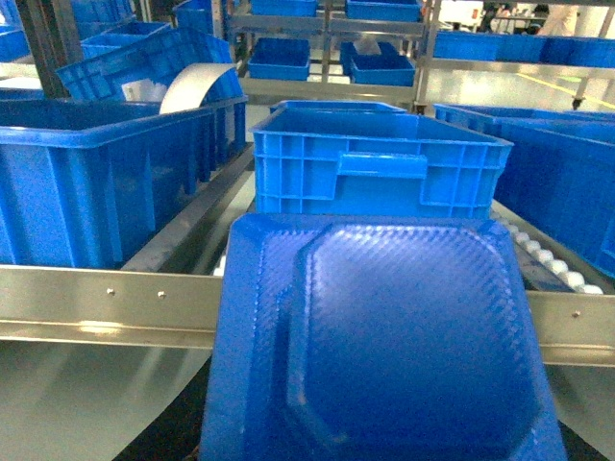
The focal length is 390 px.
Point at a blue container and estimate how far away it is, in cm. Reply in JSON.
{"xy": [338, 162], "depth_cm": 45.4}
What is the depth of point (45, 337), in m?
0.456
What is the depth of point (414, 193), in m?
0.481
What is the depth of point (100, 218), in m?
0.426
